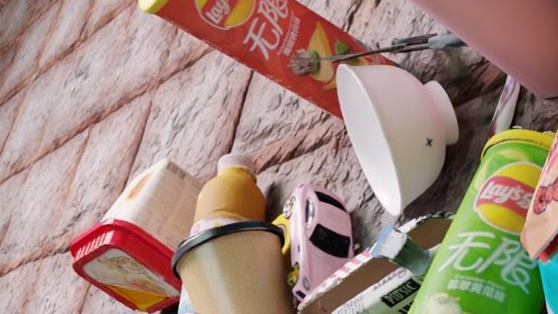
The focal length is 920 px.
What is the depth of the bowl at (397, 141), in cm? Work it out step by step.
Edge pixels: (341, 64), (401, 215)
Real size ~ 12.1 cm
Apparent size = sqrt((401 - 341)**2 + (215 - 64)**2) = 162 px
Distance from the camera = focal length * real size / apparent size = 920 * 12.1 / 162 = 68.7 cm
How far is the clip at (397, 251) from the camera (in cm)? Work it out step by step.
Edge pixels: (376, 240), (430, 263)
Real size ~ 3.7 cm
Apparent size = sqrt((430 - 376)**2 + (263 - 240)**2) = 59 px
Distance from the camera = focal length * real size / apparent size = 920 * 3.7 / 59 = 57.7 cm
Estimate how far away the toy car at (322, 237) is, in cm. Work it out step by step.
Edge pixels: (301, 184), (312, 291)
Real size ~ 8.5 cm
Apparent size = sqrt((312 - 301)**2 + (291 - 184)**2) = 108 px
Distance from the camera = focal length * real size / apparent size = 920 * 8.5 / 108 = 72.4 cm
